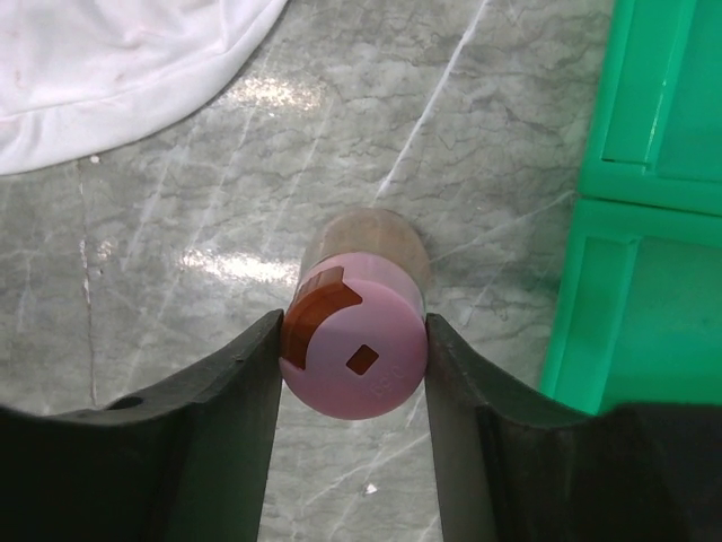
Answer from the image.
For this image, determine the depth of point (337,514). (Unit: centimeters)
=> Roughly 27.9 centimeters.
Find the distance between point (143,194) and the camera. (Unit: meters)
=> Roughly 0.233 meters.
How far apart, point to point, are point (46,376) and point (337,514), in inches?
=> Roughly 7.8 inches.
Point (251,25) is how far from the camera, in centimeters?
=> Roughly 20.3 centimeters.
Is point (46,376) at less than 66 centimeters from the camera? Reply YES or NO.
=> YES.
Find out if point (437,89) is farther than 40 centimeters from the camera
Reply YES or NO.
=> NO.
